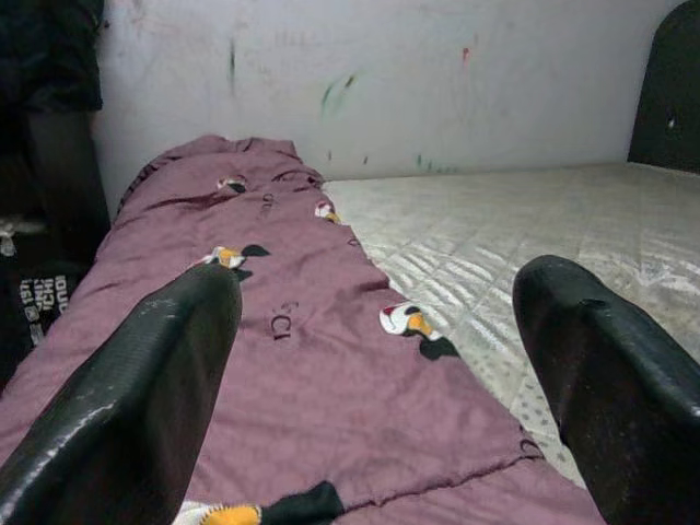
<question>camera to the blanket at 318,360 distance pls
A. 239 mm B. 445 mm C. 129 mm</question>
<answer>B</answer>
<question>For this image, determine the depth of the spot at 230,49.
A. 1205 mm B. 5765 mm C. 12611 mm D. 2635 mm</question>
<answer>A</answer>
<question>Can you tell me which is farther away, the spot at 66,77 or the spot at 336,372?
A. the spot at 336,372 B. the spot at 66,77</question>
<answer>B</answer>
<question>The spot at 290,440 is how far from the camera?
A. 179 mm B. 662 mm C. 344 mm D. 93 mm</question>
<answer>C</answer>
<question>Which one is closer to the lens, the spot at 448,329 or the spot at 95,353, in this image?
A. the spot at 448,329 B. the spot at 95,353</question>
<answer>B</answer>
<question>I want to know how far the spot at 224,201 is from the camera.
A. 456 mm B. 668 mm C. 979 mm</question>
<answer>C</answer>
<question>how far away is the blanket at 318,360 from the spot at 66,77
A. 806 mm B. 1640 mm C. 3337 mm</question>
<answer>A</answer>
